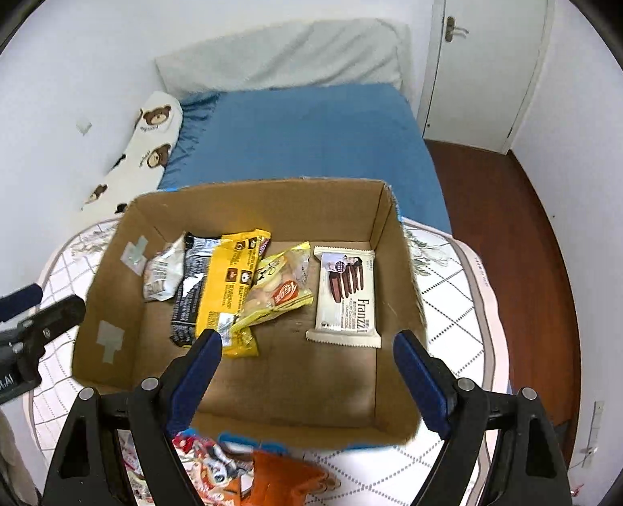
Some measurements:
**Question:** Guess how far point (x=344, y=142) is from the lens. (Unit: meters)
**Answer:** About 0.924 m

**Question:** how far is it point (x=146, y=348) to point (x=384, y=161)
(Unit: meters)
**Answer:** About 0.908 m

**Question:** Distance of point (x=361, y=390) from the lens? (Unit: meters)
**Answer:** About 0.235 m

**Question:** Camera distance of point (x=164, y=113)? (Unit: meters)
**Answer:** About 1.006 m

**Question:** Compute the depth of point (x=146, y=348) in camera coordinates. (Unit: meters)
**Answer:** About 0.263 m

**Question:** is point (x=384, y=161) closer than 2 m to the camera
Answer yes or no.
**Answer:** Yes

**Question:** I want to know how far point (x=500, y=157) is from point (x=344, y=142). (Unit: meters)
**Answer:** About 1.525 m

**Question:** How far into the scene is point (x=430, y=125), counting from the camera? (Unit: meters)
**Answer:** About 1.473 m

